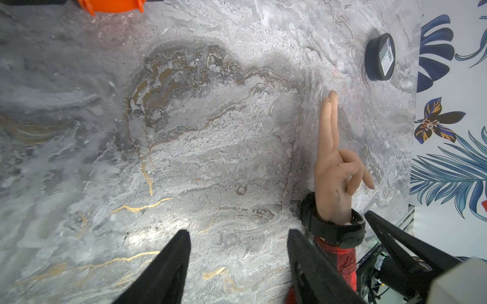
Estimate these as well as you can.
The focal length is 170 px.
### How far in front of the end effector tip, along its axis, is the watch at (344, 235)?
approx. 0.088 m

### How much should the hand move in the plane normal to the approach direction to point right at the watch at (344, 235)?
right: 0.140 m / down: 0.117 m

